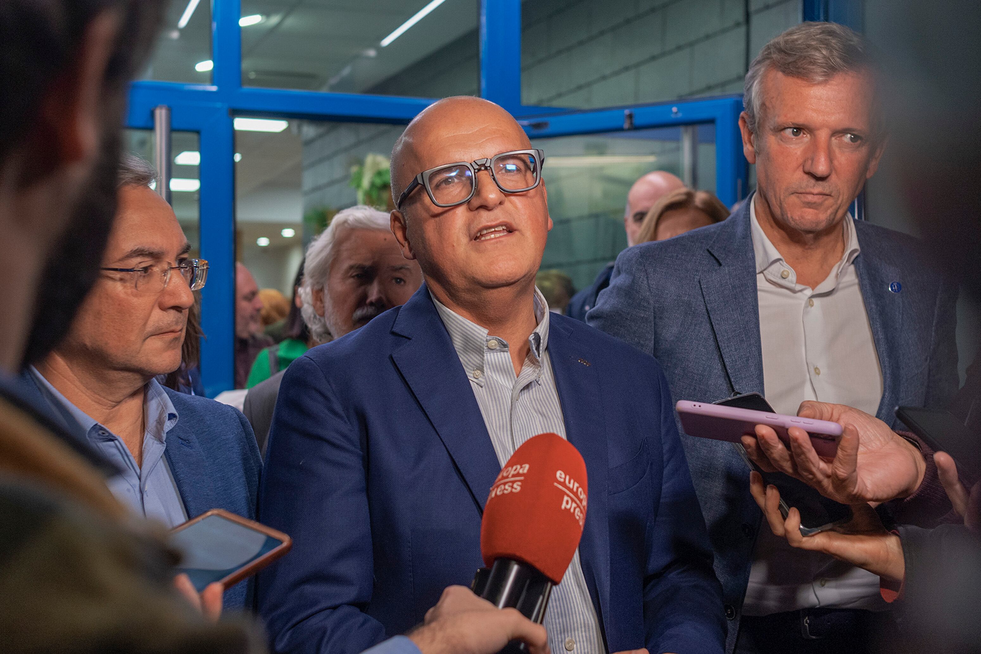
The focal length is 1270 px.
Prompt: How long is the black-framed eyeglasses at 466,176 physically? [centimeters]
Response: 14.2 cm

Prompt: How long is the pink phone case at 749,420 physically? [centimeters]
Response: 14.4 cm

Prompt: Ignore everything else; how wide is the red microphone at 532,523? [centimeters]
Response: 7.3 cm

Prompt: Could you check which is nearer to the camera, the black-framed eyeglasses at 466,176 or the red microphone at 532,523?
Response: The red microphone

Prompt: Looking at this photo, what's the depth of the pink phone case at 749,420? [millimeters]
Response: 1123 mm

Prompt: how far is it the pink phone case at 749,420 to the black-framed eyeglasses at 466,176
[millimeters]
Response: 354 mm

